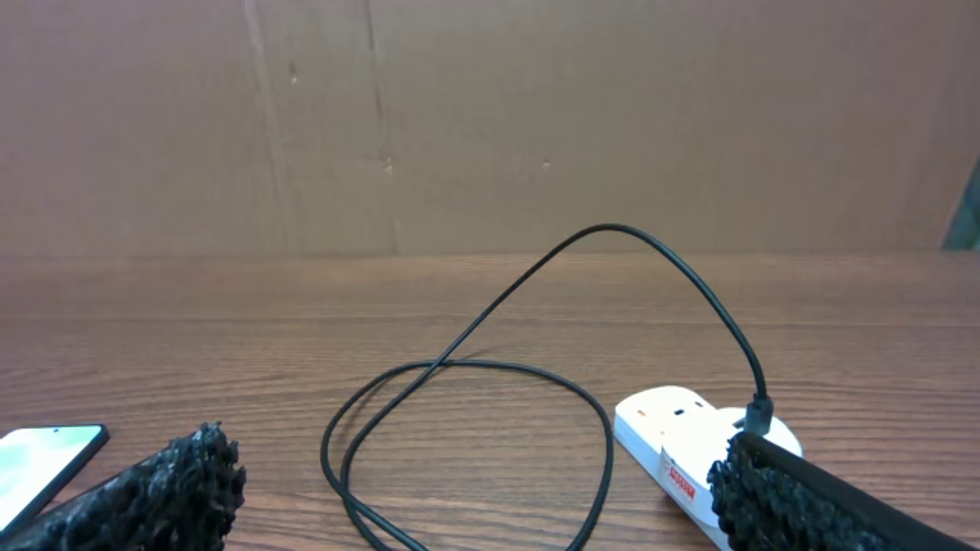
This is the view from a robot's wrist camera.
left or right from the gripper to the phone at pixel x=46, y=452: Left.
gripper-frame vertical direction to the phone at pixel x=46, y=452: Down.
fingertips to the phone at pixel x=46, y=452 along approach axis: 186mm.
